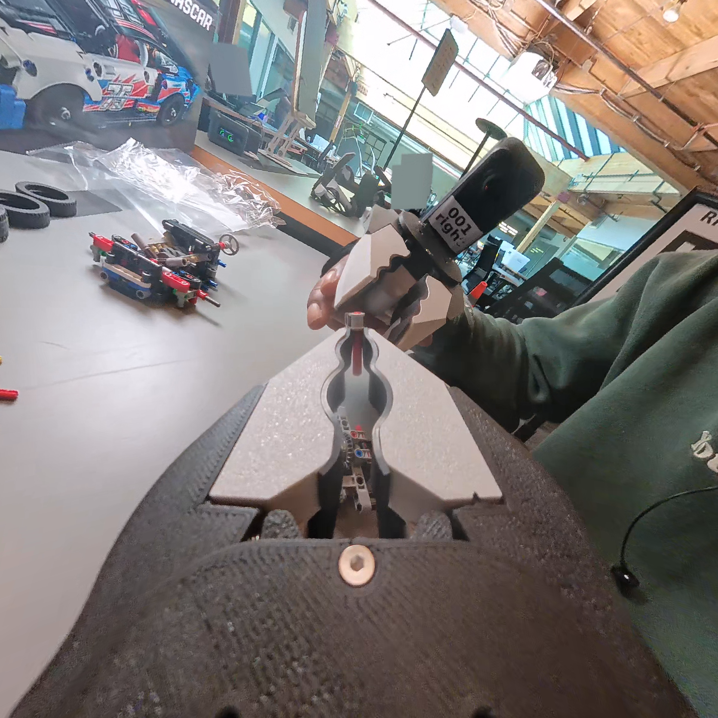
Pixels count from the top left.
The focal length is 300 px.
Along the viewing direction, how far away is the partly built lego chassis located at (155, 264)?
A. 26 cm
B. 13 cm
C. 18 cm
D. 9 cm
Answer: A.
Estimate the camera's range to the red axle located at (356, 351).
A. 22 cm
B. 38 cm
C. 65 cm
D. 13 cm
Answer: D.
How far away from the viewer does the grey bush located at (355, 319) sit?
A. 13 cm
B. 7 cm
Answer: A.
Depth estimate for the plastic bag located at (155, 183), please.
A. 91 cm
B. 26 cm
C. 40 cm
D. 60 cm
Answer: C.
